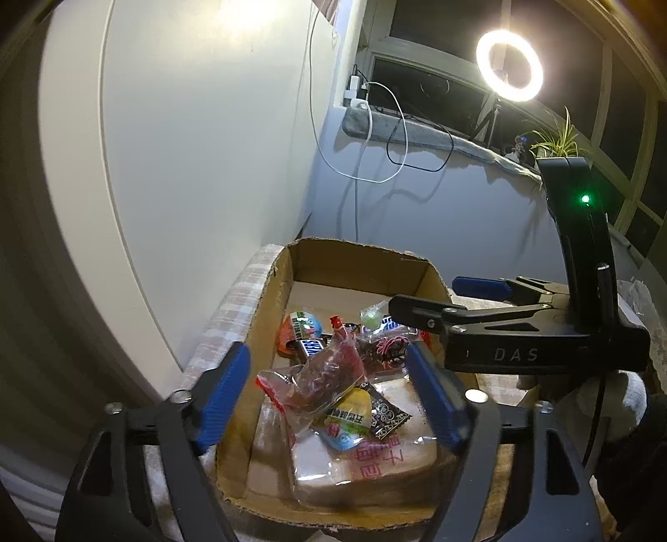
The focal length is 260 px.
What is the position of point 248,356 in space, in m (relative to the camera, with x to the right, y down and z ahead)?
(-0.038, 0.037, 0.112)

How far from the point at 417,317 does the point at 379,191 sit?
619mm

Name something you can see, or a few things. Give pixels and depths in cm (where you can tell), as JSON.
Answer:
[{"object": "open cardboard box", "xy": [358, 259], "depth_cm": 29.3}, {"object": "white curved panel", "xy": [187, 166], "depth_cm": 16.1}, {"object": "bagged bread", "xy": [375, 463], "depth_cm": 12.9}, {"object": "ring light", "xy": [509, 66]}, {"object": "plant", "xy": [559, 138]}, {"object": "clear red-edged bag", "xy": [329, 375]}]

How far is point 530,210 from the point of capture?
600 mm

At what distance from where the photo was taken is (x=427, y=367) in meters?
0.094

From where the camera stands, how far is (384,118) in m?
0.556

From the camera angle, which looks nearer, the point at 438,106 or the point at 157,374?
the point at 157,374

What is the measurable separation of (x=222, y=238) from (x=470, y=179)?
66.3cm

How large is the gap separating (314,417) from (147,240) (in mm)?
157

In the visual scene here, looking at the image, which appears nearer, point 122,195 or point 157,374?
point 122,195

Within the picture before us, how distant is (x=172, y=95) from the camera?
0.112 meters

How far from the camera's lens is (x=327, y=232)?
0.801 metres

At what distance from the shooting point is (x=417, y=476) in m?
0.130

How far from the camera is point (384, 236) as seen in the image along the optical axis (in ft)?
2.529

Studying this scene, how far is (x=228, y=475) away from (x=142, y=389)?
0.337 ft

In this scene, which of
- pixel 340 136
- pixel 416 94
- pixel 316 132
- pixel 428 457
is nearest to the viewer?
pixel 428 457

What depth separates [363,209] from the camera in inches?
28.90

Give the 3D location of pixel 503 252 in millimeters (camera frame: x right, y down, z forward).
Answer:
(580, -82, 707)
